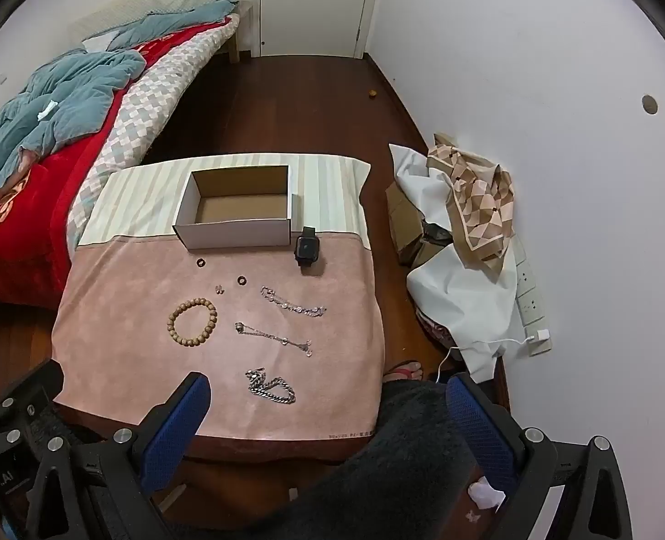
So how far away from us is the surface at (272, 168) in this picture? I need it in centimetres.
44.7 cm

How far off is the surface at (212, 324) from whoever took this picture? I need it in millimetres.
376 mm

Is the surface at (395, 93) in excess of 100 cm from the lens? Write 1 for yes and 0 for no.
1

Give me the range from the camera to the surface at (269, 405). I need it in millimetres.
339 mm

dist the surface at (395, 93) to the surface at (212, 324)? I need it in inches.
68.7 in

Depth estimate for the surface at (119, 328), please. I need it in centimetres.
35.1 cm

